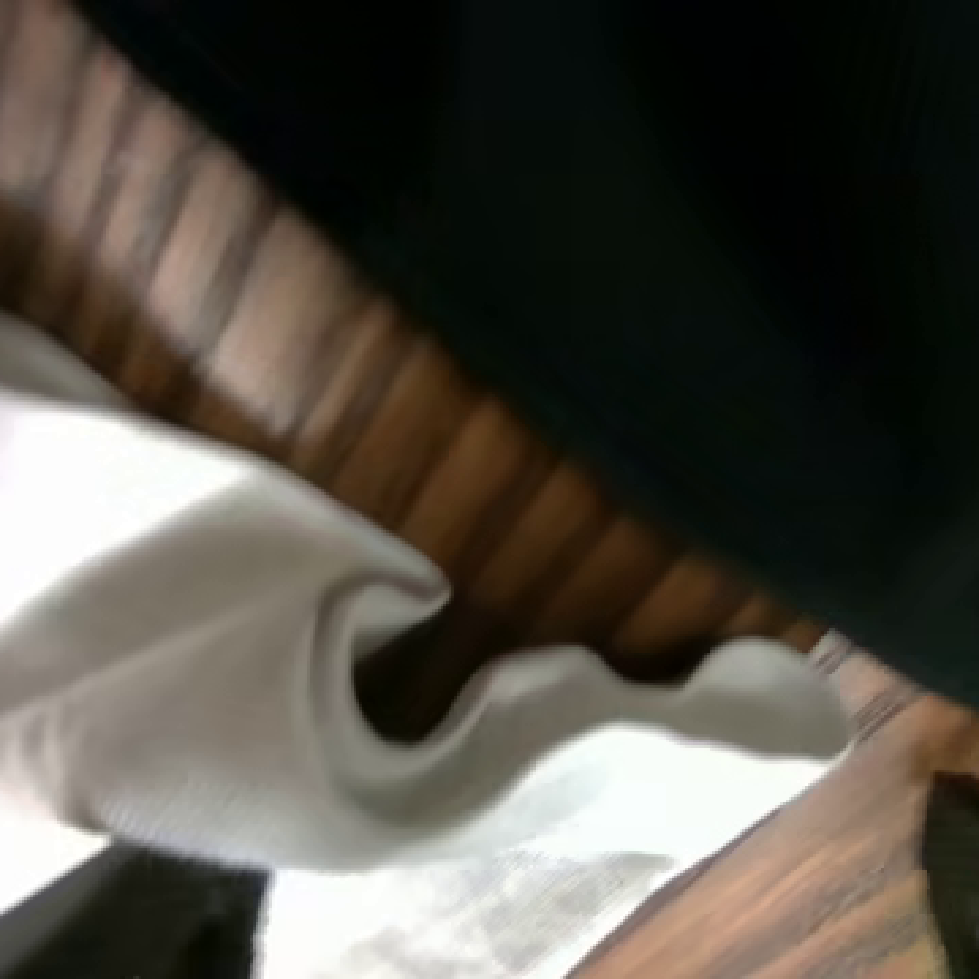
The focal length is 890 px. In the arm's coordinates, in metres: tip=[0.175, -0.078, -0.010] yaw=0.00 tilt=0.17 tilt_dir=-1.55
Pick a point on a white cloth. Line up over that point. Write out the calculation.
White cloth: at (69, 599)
Spot straight below the gripper: (612, 810)
Gap right in the image ≈ -0.048 m
Gap up in the image ≈ 0.030 m
Image right, in the arm's axes = (cos(yaw), sin(yaw)) = (cos(0.00), sin(0.00)) = (1.000, 0.000)
Image up, in the arm's axes = (-sin(yaw), cos(yaw)) = (0.000, 1.000)
Move = gap right × image right + gap up × image up = -0.048 × (1.000, 0.000) + 0.030 × (0.000, 1.000) = (-0.048, 0.030) m
Target = tip + move = (0.175, -0.078) + (-0.048, 0.030) = (0.127, -0.048) m
Distance to move = √((-0.048)² + 0.030²) = 0.057 m
Lined up before the move (within 0.02 m)? 0.057 ≥ 0.02, so no
